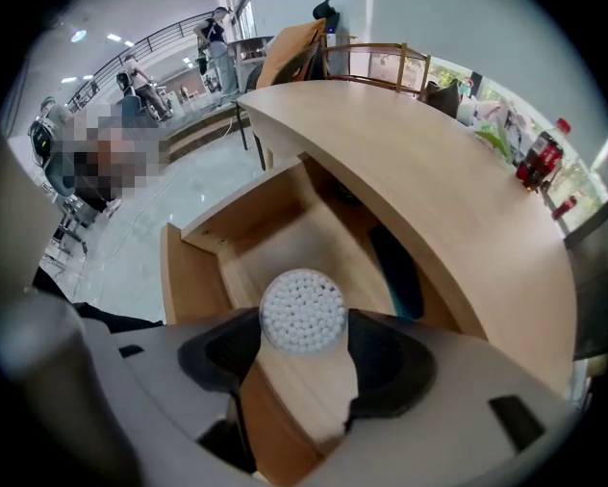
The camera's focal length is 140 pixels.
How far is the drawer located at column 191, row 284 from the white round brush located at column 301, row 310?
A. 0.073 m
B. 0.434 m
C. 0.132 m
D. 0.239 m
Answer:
C
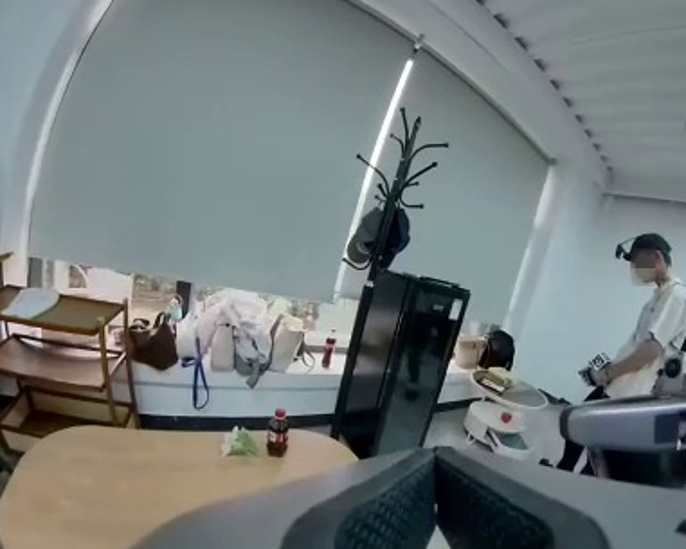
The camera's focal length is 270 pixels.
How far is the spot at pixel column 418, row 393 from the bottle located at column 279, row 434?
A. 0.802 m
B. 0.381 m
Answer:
A
